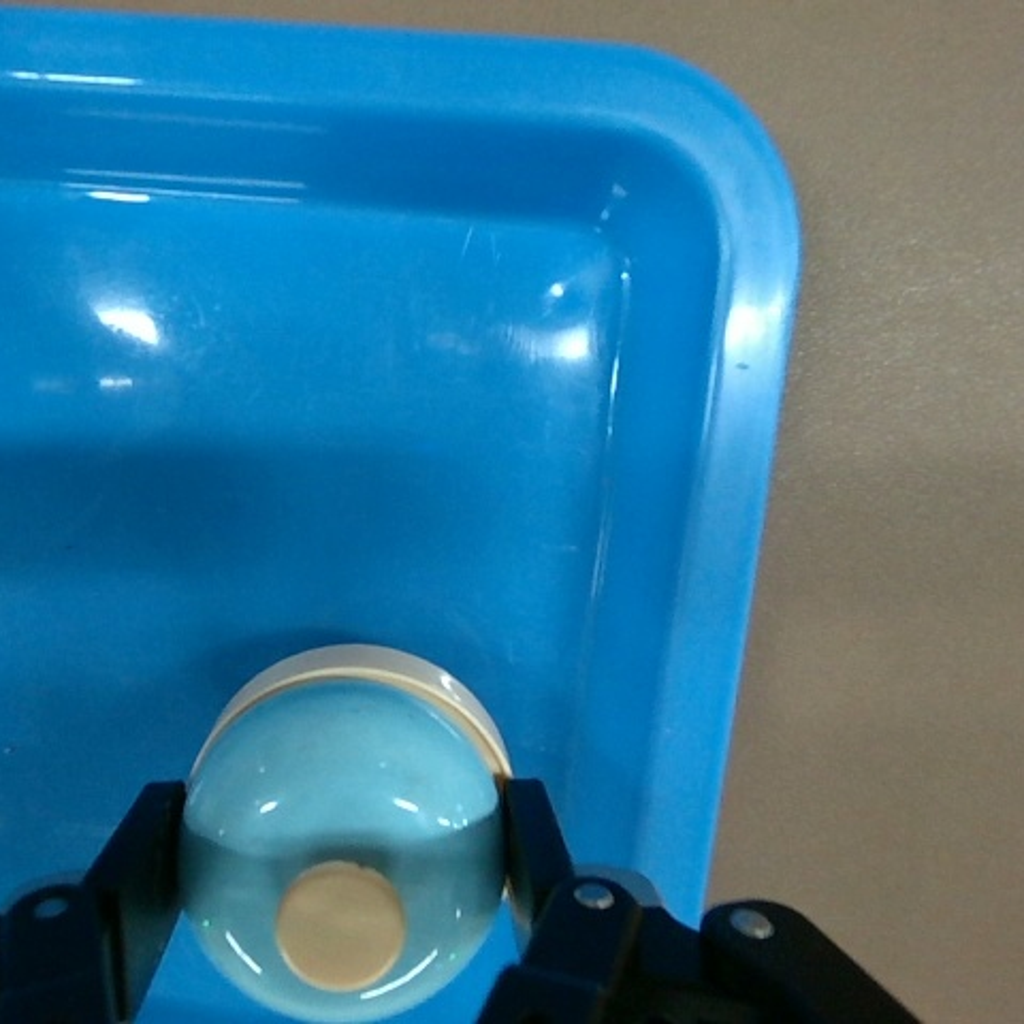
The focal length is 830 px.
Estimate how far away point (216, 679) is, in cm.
19.0
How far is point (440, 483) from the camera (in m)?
0.179
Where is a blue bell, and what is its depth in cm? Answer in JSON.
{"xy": [344, 867], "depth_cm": 11.9}
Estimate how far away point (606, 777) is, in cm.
16.8
